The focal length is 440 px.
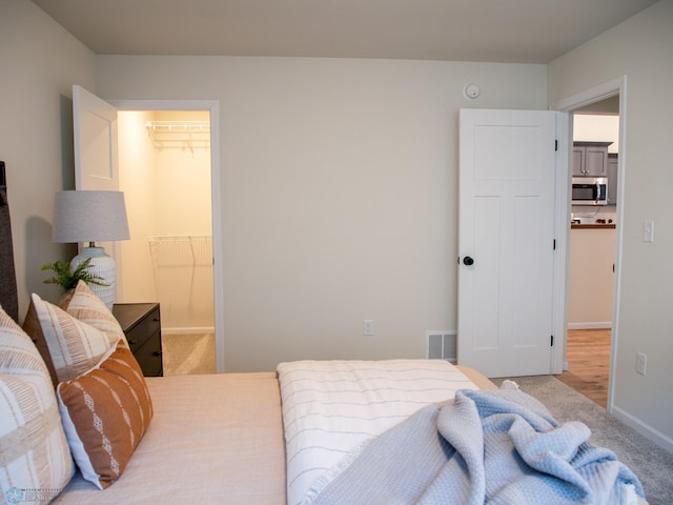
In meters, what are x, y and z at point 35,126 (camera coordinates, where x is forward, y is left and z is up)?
(2.52, 1.72, 0.72)

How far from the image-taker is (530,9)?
2.60 metres

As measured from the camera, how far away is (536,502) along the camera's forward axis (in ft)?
3.18

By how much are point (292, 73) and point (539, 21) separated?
1.72 meters

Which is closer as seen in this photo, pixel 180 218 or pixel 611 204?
pixel 180 218

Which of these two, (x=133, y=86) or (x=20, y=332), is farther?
(x=133, y=86)

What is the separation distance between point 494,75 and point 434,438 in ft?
10.5

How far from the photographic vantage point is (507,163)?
134 inches

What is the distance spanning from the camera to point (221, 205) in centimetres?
339

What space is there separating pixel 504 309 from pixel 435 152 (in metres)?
1.37

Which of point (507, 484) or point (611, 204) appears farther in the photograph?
point (611, 204)

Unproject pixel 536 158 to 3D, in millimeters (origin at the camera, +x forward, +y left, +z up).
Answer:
(3443, -1565, 735)

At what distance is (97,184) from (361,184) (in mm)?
1869

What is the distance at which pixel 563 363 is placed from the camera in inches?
143

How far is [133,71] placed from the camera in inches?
130

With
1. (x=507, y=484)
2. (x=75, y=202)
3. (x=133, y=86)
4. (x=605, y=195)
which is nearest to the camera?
(x=507, y=484)

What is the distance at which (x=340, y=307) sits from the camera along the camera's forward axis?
3.52 metres

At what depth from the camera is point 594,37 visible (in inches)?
118

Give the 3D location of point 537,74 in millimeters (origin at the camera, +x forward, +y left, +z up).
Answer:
(3602, -1645, 1456)

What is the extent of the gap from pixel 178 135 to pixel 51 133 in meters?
2.24

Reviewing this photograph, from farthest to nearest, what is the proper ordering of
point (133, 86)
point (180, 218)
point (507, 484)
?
point (180, 218) → point (133, 86) → point (507, 484)

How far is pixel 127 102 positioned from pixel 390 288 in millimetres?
2460

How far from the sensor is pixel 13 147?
2311 mm
